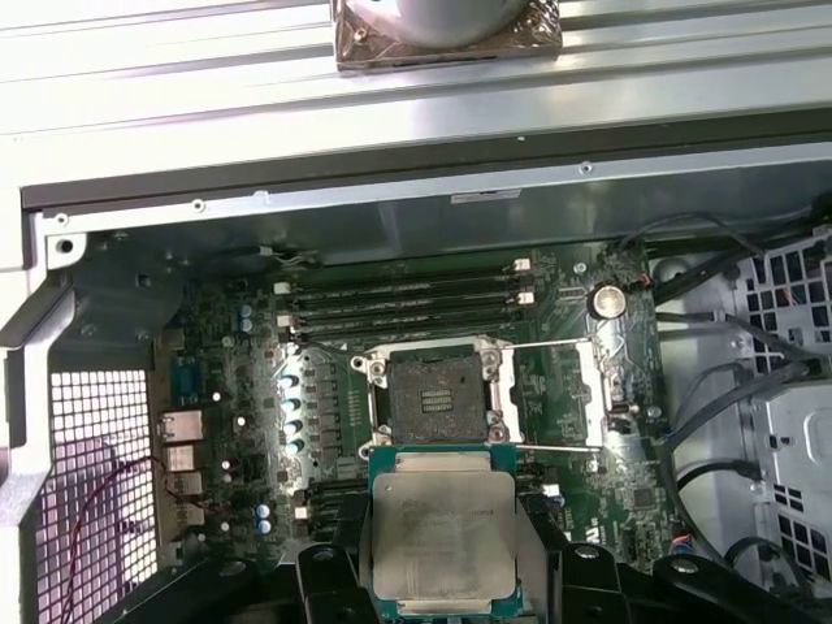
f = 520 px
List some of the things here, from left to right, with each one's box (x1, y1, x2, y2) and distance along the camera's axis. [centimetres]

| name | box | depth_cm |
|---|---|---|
| green motherboard | [161, 243, 673, 571] | 32.6 |
| black cable | [196, 244, 312, 274] | 30.7 |
| black cable | [644, 191, 832, 259] | 28.8 |
| black cable | [654, 224, 812, 306] | 33.4 |
| black cable | [656, 312, 816, 360] | 29.9 |
| black cable | [659, 447, 728, 567] | 30.7 |
| black cable | [663, 363, 809, 455] | 25.0 |
| black cable | [677, 459, 762, 490] | 32.1 |
| black cable | [725, 536, 812, 595] | 30.0 |

